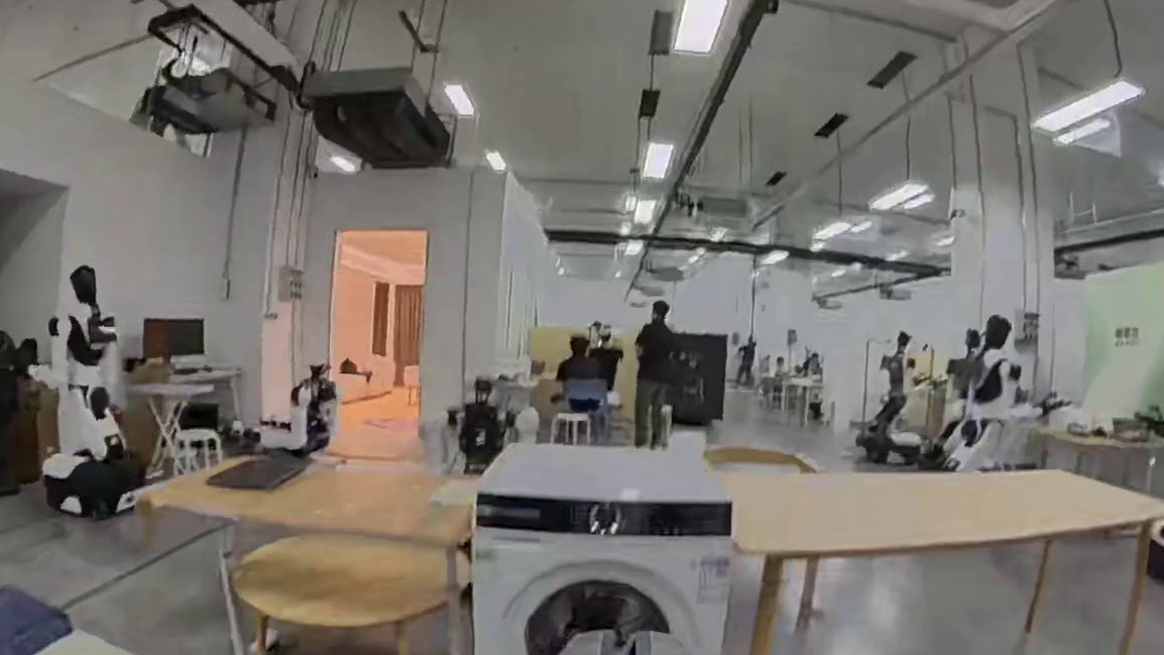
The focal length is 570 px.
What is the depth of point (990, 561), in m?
3.045
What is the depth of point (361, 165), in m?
5.892
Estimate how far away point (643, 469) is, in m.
1.432
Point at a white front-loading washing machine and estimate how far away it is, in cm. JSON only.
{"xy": [583, 536], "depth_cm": 122.1}
